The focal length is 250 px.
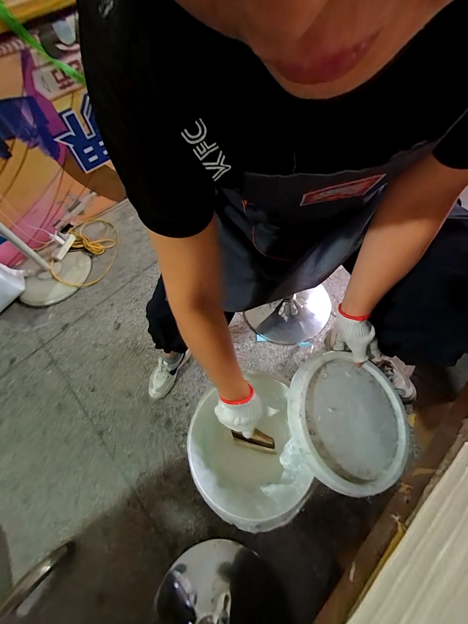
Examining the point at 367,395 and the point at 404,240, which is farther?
the point at 367,395

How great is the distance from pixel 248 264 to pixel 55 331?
1.093m

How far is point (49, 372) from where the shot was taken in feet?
3.474

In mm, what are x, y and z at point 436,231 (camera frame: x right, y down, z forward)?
(275, -110, 340)

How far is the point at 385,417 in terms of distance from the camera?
50.2cm

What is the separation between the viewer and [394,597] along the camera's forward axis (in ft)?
0.352

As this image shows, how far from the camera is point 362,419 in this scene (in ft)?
1.571

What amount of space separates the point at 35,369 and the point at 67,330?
19.7cm

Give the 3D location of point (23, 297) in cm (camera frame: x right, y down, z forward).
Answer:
(-101.4, -7.1, 120.1)

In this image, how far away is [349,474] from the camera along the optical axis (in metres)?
0.432

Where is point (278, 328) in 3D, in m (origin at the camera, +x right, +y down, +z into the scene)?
(0.190, 0.069, 1.062)

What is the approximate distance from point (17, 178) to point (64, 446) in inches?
44.71

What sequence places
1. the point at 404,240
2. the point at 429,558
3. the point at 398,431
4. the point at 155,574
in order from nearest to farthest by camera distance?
the point at 429,558 < the point at 404,240 < the point at 398,431 < the point at 155,574

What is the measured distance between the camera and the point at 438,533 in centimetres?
11.3

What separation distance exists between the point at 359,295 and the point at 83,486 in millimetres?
1064

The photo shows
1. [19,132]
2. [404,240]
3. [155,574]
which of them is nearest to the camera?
[404,240]

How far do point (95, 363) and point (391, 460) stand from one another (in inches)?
42.21

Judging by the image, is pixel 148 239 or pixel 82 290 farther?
pixel 148 239

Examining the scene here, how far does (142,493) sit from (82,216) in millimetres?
1385

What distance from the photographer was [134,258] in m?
1.328

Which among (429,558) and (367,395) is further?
(367,395)

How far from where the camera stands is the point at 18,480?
877 millimetres

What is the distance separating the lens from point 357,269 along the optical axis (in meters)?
0.428
